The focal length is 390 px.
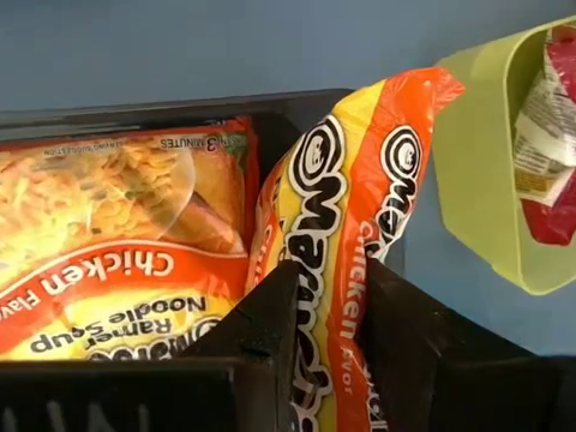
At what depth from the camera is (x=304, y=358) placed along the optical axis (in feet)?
0.303

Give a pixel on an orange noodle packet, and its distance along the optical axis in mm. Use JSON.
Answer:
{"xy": [337, 180], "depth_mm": 94}

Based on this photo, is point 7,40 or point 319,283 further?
point 7,40

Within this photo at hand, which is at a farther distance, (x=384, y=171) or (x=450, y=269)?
(x=450, y=269)

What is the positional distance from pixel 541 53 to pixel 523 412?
24.3cm

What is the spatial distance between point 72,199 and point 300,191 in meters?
0.084

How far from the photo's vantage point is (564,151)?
0.675 feet

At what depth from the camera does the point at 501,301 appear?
284mm

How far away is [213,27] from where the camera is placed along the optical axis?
0.178 meters

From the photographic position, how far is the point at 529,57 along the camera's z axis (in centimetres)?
21.9

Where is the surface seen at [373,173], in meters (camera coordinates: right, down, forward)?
(0.021, -0.010, 0.094)

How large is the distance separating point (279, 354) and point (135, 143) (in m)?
0.104

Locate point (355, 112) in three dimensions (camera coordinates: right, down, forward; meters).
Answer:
(0.017, -0.026, 0.097)

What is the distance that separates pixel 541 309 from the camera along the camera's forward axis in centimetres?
30.1

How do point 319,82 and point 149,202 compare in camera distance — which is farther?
point 319,82

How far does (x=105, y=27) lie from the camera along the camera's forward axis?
0.543 feet

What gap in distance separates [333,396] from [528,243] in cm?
18.6

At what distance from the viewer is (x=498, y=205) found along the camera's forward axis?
0.594 ft
